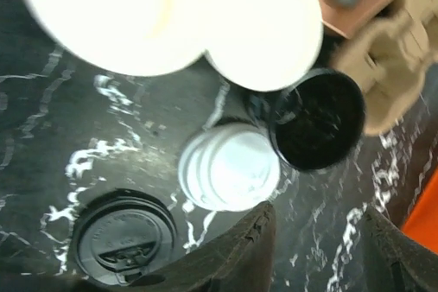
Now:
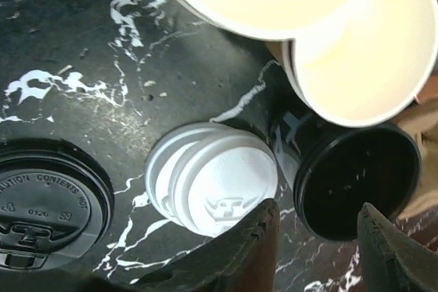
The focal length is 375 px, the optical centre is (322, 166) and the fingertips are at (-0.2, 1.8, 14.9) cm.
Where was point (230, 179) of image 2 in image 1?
[238, 163]
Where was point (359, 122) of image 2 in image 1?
[290, 81]
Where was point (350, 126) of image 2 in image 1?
[282, 88]
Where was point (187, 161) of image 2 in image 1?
[203, 164]
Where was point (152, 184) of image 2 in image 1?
[188, 191]
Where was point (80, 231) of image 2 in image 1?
[159, 242]
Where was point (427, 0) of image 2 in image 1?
out of view
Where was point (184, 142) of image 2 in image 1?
[194, 153]
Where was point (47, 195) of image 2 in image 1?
[126, 227]
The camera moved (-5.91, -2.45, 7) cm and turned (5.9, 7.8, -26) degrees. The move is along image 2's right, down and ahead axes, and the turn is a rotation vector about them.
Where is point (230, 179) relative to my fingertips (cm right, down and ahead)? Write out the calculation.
Same point in image 1: (238, 163)
Lens distortion: small
With the camera's turn undone = (238, 163) rotated by (-5.9, -7.8, 26) degrees = (186, 151)
Disparity in x = 186 - 230 = -44 px
Pixels from centre = 186 - 322 = -136 px
Depth = (focal length * move right - pixels from centre * move ahead) / disparity = (375 * (-5.91) - (-136) * 7) / (-44) = (-2216.25 - (-952)) / (-44) = -1264.25 / (-44) = 28.7 cm
Right of the camera = (x - centre x) * depth / focal length = (230 - 322) * 28.7 / 375 = -7.0 cm
Down from the camera = (y - centre y) * depth / focal length = (179 - 166) * 28.7 / 375 = 1.0 cm
Offset = (right, down, depth) - fingertips = (-7.0, 1.0, 28.7) - (-0.2, 1.8, 14.9) = (-6.8, -0.8, 13.8) cm
Would the fingertips close on that exact spot? no
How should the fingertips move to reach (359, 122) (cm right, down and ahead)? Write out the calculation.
Same point in image 1: (290, 81)
Lens distortion: small
With the camera's turn undone = (290, 81) rotated by (-5.9, -7.8, 26) degrees = (273, 102)
Disparity in x = 273 - 359 = -86 px
Pixels from centre = 273 - 322 = -49 px
Depth = (focal length * move right - pixels from centre * move ahead) / disparity = (375 * (-5.91) - (-49) * 7) / (-86) = (-2216.25 - (-343)) / (-86) = -1873.25 / (-86) = 21.8 cm
Right of the camera = (x - centre x) * depth / focal length = (359 - 322) * 21.8 / 375 = 2.2 cm
Down from the camera = (y - centre y) * depth / focal length = (122 - 166) * 21.8 / 375 = -2.6 cm
Offset = (right, down, depth) - fingertips = (2.2, -2.6, 21.8) - (-0.2, 1.8, 14.9) = (2.4, -4.4, 6.9) cm
Would the fingertips close on that exact spot? no
